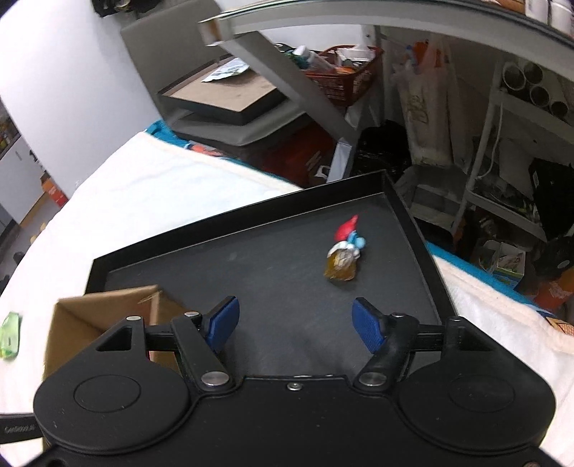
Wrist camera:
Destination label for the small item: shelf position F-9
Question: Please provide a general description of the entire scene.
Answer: A black gripper with two fingers reaches over a dark surface with a raised black rim, on which a small multicoloured object rests. An open cardboard box stands at the left, and white material surrounds the dark surface. The background is a cluttered room containing a brown basket and metal shelving.

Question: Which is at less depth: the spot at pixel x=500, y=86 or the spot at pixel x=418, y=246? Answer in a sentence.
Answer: The spot at pixel x=418, y=246 is closest.

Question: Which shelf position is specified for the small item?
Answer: The specified shelf position is F-9.

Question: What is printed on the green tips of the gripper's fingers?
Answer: The fingertips are blue, not green.

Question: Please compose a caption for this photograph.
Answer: A robotic gripper is poised above a dark, rimmed work surface holding one small, colourful item.

